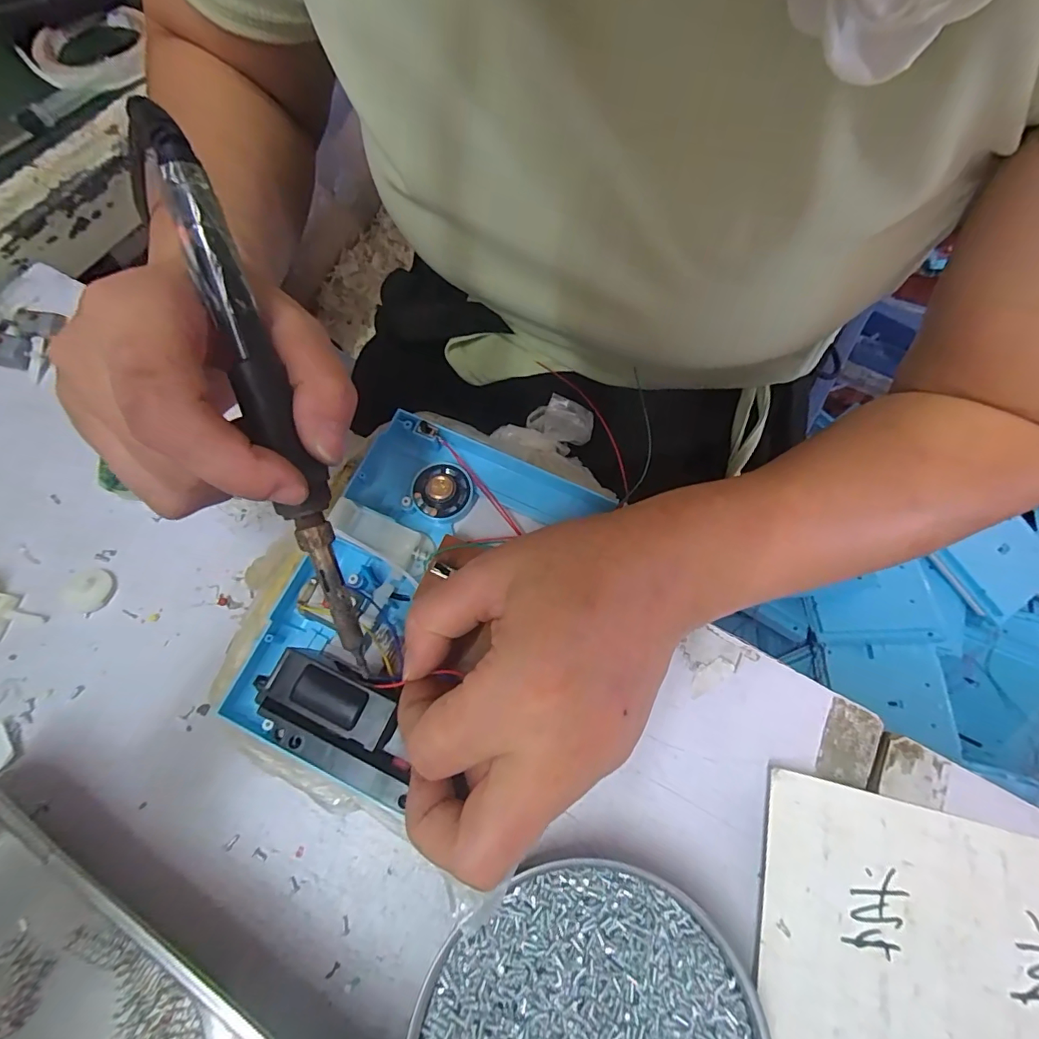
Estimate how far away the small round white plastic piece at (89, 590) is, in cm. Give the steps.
Edges: (63, 590), (116, 590)
Physical span ≈ 2.8 cm
Apparent span = 116 − 63 = 53 px
Focal length ≈ 480 px
Distance from the camera = focal length × physical span / apparent span = 480 × 2.8 / 53 = 25.4 cm
